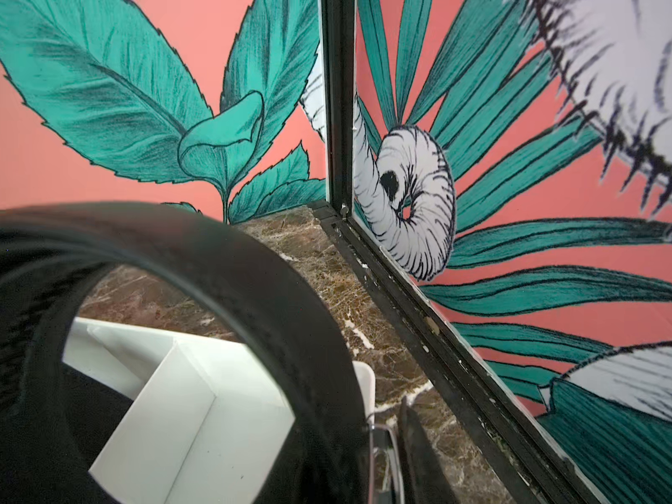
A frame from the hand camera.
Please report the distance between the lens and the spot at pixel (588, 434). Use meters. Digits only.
0.206
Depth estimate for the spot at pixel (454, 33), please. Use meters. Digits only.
0.222
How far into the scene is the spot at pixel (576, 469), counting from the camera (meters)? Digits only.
0.222
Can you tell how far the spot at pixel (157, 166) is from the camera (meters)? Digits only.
0.368
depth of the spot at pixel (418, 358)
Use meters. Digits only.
0.256
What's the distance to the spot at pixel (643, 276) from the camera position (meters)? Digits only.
0.151
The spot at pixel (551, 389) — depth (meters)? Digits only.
0.226
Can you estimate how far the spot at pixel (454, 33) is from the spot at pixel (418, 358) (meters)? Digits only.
0.256
